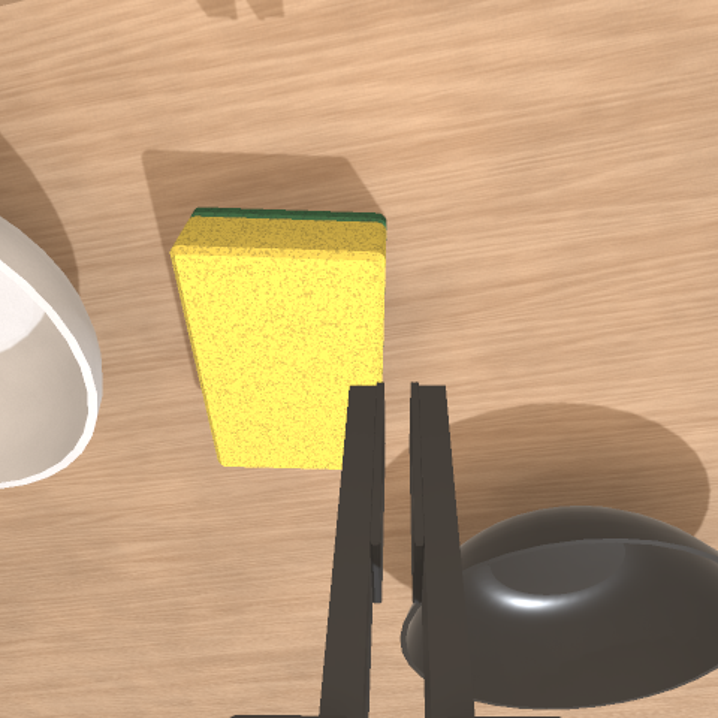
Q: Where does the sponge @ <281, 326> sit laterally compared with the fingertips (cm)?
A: Left: 3.8 centimeters
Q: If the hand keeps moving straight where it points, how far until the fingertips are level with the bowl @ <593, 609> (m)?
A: 0.084 meters
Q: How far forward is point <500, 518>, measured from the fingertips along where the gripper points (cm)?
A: 9.4 centimeters
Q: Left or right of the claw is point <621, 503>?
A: Right
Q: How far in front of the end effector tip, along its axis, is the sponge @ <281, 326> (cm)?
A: 6.6 centimeters
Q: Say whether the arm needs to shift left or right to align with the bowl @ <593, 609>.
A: Right
